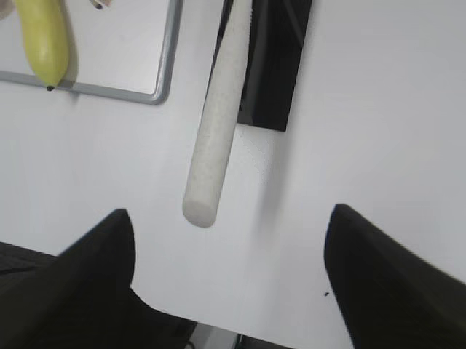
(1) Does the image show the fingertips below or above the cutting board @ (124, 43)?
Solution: below
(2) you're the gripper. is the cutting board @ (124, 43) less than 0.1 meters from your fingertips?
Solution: no
